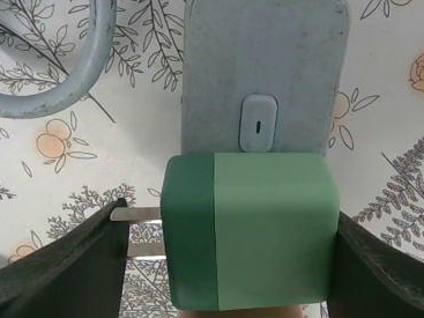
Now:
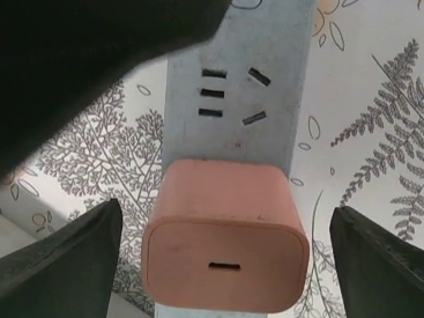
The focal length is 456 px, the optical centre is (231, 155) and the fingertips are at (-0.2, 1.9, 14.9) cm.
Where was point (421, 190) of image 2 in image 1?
out of view
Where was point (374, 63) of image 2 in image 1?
[384, 159]
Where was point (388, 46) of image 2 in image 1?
[398, 144]
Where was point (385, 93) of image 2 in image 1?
[393, 184]
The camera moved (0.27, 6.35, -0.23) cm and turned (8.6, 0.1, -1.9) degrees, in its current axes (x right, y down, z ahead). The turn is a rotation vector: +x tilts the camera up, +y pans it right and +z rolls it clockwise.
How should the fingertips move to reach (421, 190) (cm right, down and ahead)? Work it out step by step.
In image 1: out of view, so can't triangulate
Estimated depth ≈ 18.9 cm
Right of the camera = (x − centre x) × depth / focal length = (421 − 231) × 18.9 / 456 = 7.9 cm
Down from the camera = (y − centre y) × depth / focal length = (190 − 155) × 18.9 / 456 = 1.5 cm
Offset = (right, down, depth) − fingertips = (7.9, 1.5, 18.9) − (-0.2, 1.9, 14.9) = (8.1, -0.4, 4.0) cm
Would the fingertips close on that exact spot? no
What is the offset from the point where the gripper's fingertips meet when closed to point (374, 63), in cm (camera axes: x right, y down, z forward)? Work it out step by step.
In image 1: (384, 159)
Lens distortion: small
Corrected for the turn = (384, 159) rotated by (-8.6, -0.1, 1.9) degrees = (384, 233)
Disparity in y = 233 − 63 = 170 px
Pixels from centre = 233 − 155 = 78 px
Depth = (focal length × move down − pixels from centre × move ahead) / disparity = (456 × 6.35 − 78 × (-0.23)) / 170 = (2895.6 − (-17.94)) / 170 = 2913.54 / 170 = 17.1 cm
Right of the camera = (x − centre x) × depth / focal length = (374 − 231) × 17.1 / 456 = 5.4 cm
Down from the camera = (y − centre y) × depth / focal length = (63 − 155) × 17.1 / 456 = -3.5 cm
Offset = (right, down, depth) − fingertips = (5.4, -3.5, 17.1) − (-0.2, 1.9, 14.9) = (5.6, -5.4, 2.2) cm
Would the fingertips close on that exact spot? no
